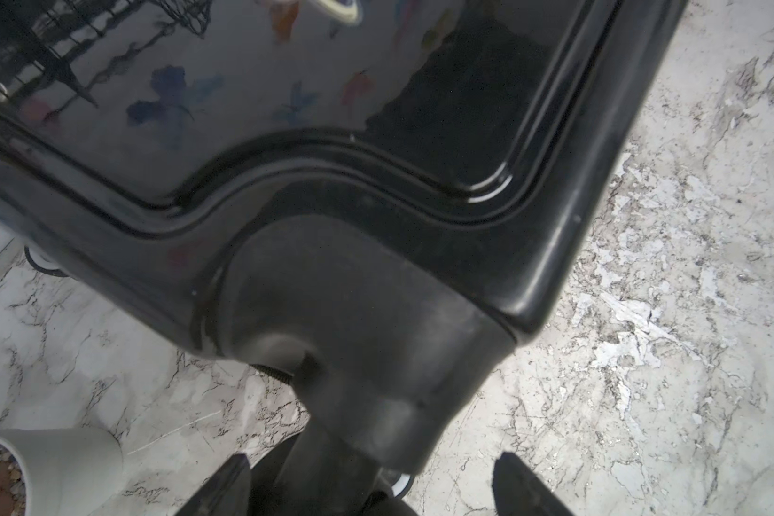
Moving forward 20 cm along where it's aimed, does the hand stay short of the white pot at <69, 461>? No
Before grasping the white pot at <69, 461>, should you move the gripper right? No
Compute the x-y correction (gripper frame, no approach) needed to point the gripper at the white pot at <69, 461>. Left: 22.1 cm, then down: 12.7 cm
